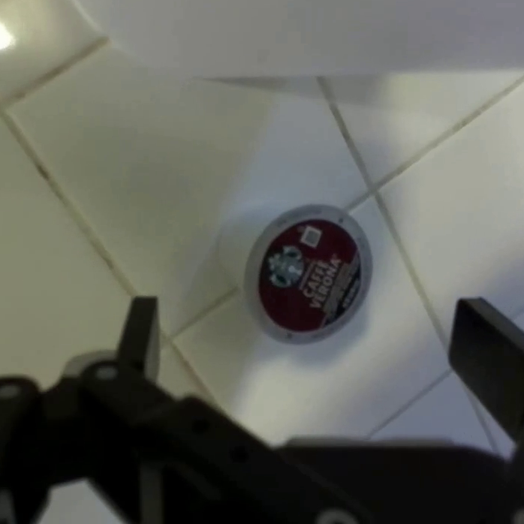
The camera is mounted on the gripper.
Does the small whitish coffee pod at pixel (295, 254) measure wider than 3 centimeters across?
Yes.

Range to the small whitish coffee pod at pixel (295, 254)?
18.8 centimeters.

